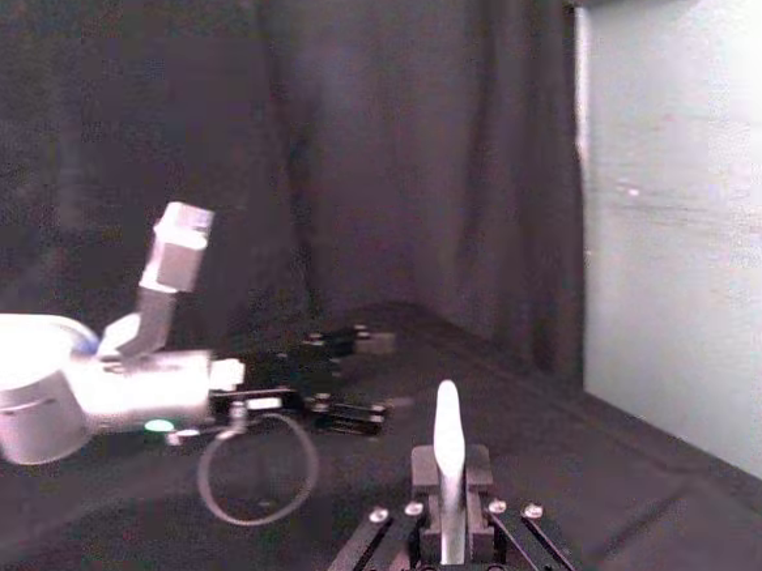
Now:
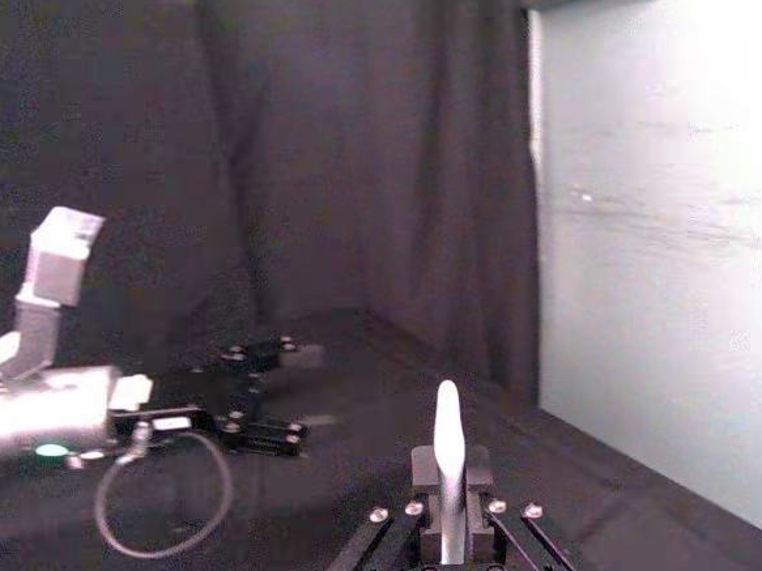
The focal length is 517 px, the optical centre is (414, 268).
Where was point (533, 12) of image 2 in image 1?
[581, 9]
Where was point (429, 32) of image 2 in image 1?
[477, 31]
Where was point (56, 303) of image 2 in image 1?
[174, 290]
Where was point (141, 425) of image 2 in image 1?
[237, 404]
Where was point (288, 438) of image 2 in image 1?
[372, 418]
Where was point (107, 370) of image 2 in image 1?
[207, 353]
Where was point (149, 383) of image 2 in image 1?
[242, 366]
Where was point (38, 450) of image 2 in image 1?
[147, 425]
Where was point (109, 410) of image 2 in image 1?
[209, 390]
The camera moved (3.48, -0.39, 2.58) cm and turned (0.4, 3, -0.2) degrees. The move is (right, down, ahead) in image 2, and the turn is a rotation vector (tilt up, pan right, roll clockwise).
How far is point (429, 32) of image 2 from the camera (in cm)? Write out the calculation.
In image 1: (477, 31)
Lens distortion: small
Without the rotation = (477, 31) rotated by (-0.4, -3, 0.2) degrees = (450, 37)
Shift in x = 450 - 429 = 21 px
Pixels from centre = 450 - 414 = 36 px
Depth = (focal length · move right - pixels from centre · move ahead) / shift = (517 · 3.48 - 36 · 2.58) / 21 = (1799.16 - 92.88) / 21 = 1706.28 / 21 = 81.3 cm
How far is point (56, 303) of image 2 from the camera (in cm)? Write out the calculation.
In image 1: (174, 290)
Lens distortion: small
Without the rotation = (174, 290) rotated by (-0.4, -3, 0.2) degrees = (140, 293)
Shift in x = 140 - 56 = 84 px
Pixels from centre = 140 - 414 = -274 px
Depth = (focal length · move right - pixels from centre · move ahead) / shift = (517 · 3.48 - (-274) · 2.58) / 84 = (1799.16 - (-706.92)) / 84 = 2506.08 / 84 = 29.8 cm
